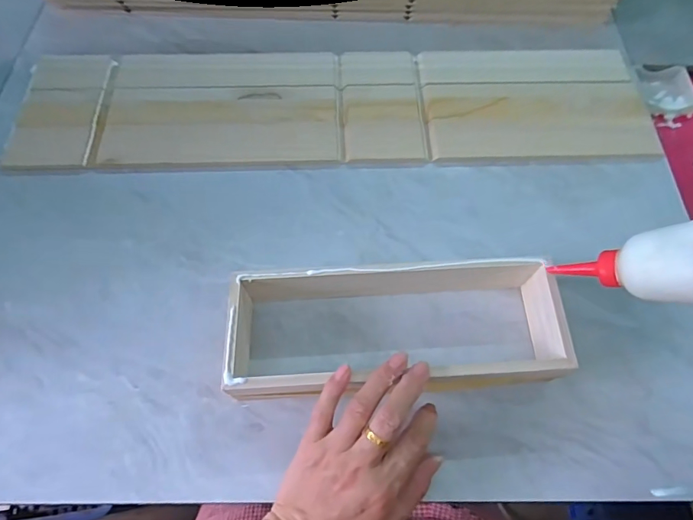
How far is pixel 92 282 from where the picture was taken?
0.439m

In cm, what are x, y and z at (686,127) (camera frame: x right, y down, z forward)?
(44.1, -17.2, 54.7)

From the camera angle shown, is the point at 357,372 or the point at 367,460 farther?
the point at 357,372

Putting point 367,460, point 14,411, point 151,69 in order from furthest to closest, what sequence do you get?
point 151,69 → point 14,411 → point 367,460

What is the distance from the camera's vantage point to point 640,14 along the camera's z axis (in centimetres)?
60.8

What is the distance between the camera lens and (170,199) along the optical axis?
0.478 meters

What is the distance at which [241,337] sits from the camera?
1.337 ft

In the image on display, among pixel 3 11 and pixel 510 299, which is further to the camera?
pixel 3 11

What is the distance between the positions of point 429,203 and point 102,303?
0.345 m

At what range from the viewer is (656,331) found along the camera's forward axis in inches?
15.90

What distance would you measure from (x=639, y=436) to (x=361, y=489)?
25.2cm

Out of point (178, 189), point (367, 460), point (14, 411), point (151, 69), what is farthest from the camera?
point (151, 69)

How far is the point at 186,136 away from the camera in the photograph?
0.509 m

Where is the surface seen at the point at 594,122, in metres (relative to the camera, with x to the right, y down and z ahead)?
(0.294, -0.163, 0.505)

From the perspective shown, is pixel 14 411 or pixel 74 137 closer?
pixel 14 411

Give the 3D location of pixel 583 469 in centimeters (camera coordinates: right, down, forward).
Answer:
(19.9, 17.6, 35.8)

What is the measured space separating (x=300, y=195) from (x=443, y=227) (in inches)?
6.26

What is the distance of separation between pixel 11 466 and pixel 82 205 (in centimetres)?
24.8

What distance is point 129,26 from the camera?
0.592 meters

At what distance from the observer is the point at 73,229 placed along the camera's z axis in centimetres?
46.1

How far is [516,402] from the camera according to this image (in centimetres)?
38.2

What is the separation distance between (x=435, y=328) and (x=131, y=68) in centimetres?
48.9

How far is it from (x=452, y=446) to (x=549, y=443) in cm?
8.3
